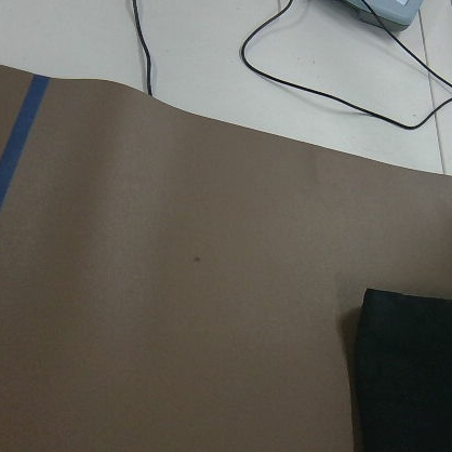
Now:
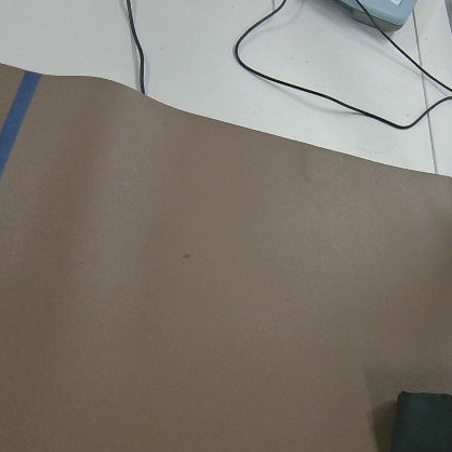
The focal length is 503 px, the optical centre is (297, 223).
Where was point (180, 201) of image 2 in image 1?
[189, 204]
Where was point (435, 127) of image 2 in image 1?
[442, 127]
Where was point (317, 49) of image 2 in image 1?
[323, 49]
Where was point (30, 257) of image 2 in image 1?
[41, 262]
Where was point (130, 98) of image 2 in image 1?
[138, 101]
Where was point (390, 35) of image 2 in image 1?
[397, 35]
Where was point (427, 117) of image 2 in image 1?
[434, 117]
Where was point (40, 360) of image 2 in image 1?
[51, 365]
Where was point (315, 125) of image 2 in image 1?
[322, 127]
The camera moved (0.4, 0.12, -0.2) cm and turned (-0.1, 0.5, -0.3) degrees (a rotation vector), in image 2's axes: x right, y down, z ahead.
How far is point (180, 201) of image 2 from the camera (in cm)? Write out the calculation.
Match in image 1: (189, 204)
Lens distortion: small
With the camera's turn undone = (189, 204) rotated by (0.1, -0.5, 0.3) degrees = (184, 203)
Parallax in x = 184 - 180 = 4 px, too small to triangulate
Estimated depth ≈ 33.6 cm
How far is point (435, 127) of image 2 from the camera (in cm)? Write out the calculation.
Match in image 1: (442, 127)
Lens distortion: small
With the camera's turn undone = (442, 127) rotated by (0.1, -0.5, 0.3) degrees = (438, 127)
Parallax in x = 438 - 435 = 3 px, too small to triangulate
Estimated depth ≈ 63.7 cm
